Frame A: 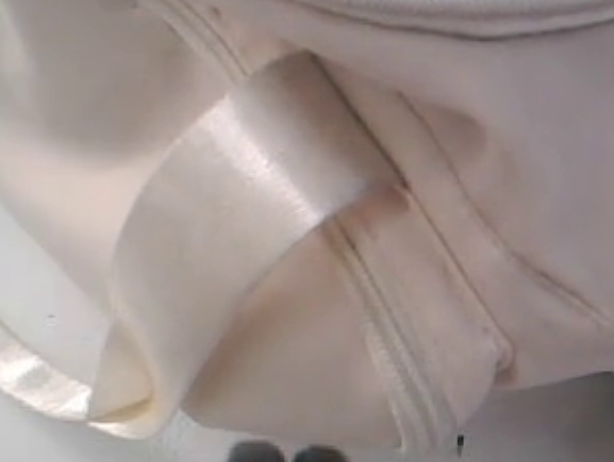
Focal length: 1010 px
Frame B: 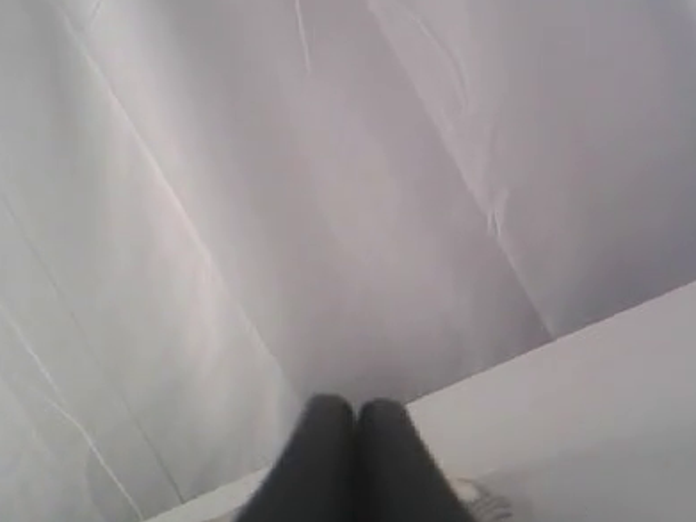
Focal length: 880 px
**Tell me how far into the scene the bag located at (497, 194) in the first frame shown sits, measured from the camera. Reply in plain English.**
Roughly 20.1 cm from the viewpoint.

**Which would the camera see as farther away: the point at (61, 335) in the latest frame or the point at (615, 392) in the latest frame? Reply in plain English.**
The point at (61, 335) in the latest frame is the farther one.

